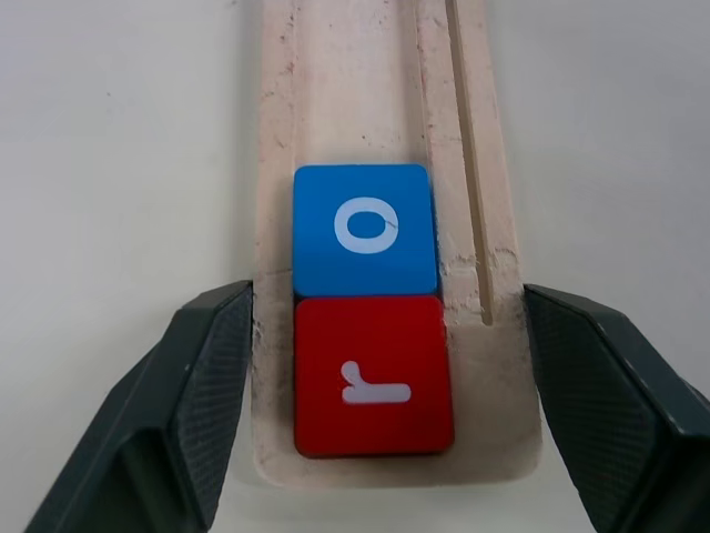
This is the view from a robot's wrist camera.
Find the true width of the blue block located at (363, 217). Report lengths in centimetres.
3.1 cm
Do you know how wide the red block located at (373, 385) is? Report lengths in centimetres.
3.1 cm
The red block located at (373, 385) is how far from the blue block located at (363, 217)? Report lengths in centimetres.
3.7 cm
